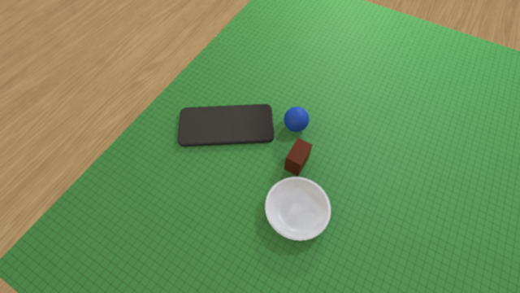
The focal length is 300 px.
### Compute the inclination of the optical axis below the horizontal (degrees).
60°

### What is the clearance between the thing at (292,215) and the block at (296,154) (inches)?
0.4in

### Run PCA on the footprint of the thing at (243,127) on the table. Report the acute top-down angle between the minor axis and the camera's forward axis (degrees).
3°

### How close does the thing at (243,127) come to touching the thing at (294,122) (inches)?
0.7in

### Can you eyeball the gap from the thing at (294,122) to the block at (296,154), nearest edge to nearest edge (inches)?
1.0in

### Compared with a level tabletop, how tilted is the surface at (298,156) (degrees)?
0°

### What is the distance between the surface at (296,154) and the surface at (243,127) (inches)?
4.2in

